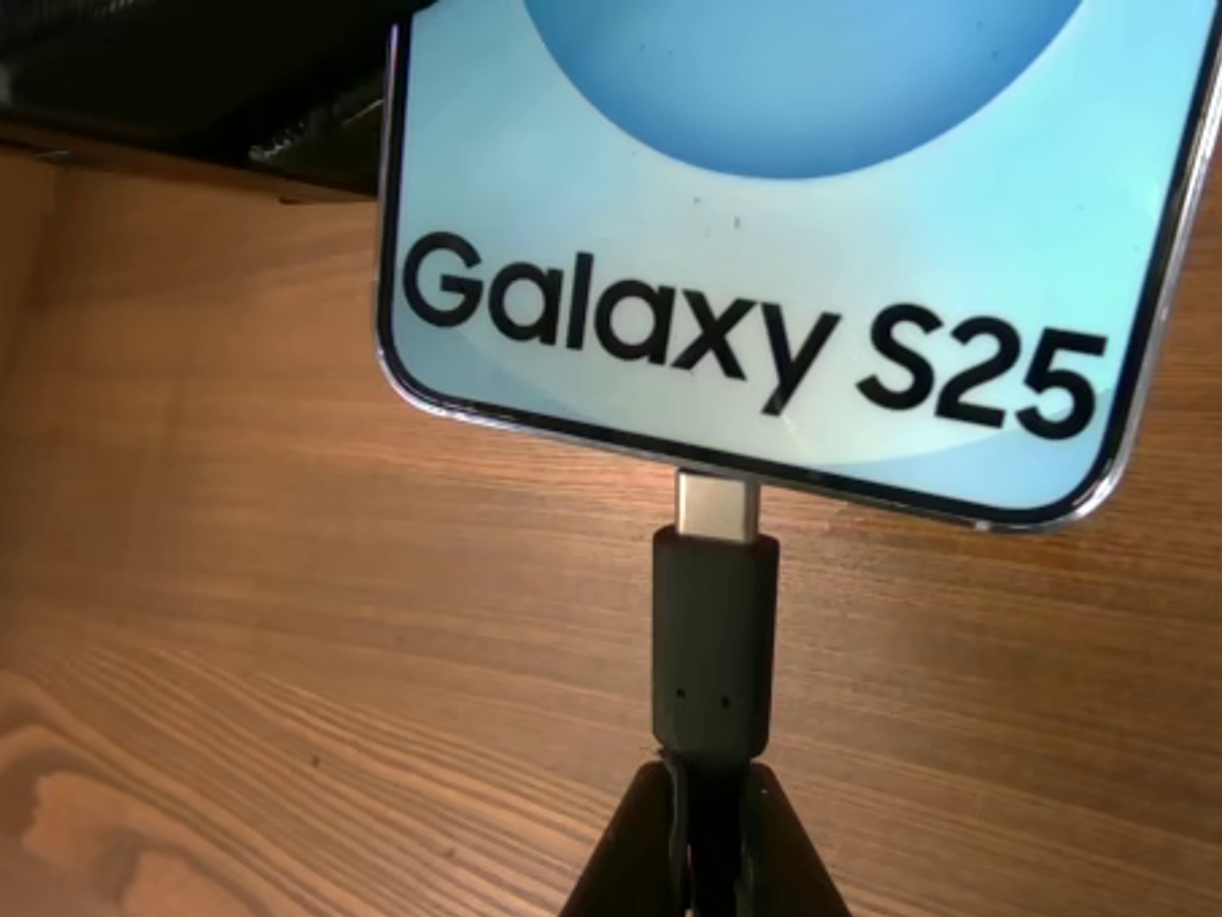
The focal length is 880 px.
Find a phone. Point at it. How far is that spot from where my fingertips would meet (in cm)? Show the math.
Where the fingertips would meet: pixel (707, 805), depth ≈ 9.5 cm
Phone: pixel (772, 244), depth ≈ 7.5 cm
Ahead = object depth - fingertip depth = 7.5 - 9.5 = -2.0 cm
Right of the fingertips ≈ 0.6 cm
Down from the fingertips ≈ -5.5 cm
Distance = sqrt(ahead^2 + right^2 + down^2) = sqrt((-2.0)^2 + 0.6^2 + (-5.5)^2) = 5.9 cm
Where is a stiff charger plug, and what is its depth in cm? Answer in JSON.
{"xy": [718, 632], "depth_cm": 8.6}
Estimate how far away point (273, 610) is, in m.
0.489
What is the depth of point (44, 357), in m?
0.689
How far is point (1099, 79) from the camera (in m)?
0.067
